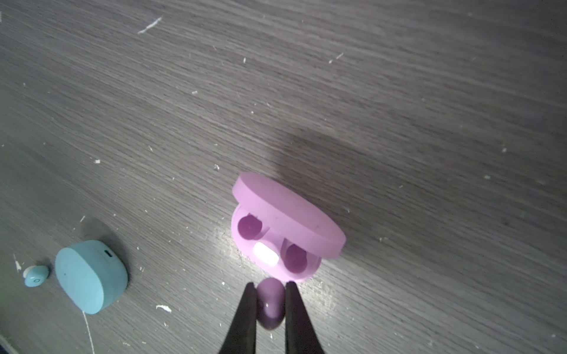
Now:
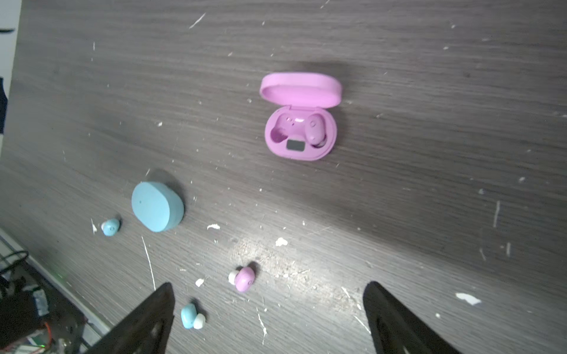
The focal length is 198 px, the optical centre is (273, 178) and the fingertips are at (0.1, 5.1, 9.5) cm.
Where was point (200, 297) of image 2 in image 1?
out of view
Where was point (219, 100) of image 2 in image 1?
[177, 153]
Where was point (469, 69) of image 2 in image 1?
[509, 215]
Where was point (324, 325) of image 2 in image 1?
out of view
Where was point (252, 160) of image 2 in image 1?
[215, 244]
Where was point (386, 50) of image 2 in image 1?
[408, 155]
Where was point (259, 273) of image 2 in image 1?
out of view
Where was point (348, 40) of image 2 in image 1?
[359, 125]
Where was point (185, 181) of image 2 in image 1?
[130, 245]
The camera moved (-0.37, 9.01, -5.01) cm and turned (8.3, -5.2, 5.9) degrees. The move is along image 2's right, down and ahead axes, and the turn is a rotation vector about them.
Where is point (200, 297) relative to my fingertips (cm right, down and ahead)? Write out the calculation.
Same point in image 1: out of view, so can't triangulate
Depth by eye ≈ 21.7 cm
Right of the camera ≈ -7.9 cm
Down from the camera ≈ 12.1 cm
Offset = (right, down, depth) - fingertips = (-7.9, 12.1, 21.7) - (0.1, 5.1, 9.5) = (-8.0, 7.0, 12.2) cm
Would closing now pinch that exact spot? no
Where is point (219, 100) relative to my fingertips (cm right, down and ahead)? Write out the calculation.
Same point in image 1: (177, 153)
Lens distortion: small
Without the rotation = (177, 153) rotated by (-8.3, 5.2, -5.9) degrees = (198, 191)
Parallax in y = 191 - 100 = 91 px
Pixels from centre = 191 - 178 = 13 px
Depth = (focal length * move down - pixels from centre * move ahead) / parallax = (198 * 9.01 - 13 * (-5.01)) / 91 = (1783.98 - (-65.13)) / 91 = 1849.11 / 91 = 20.3 cm
Right of the camera ≈ -5.5 cm
Down from the camera ≈ -7.5 cm
Offset = (right, down, depth) - fingertips = (-5.5, -7.5, 20.3) - (0.1, 5.1, 9.5) = (-5.6, -12.6, 10.8) cm
Would closing now pinch that exact spot? no
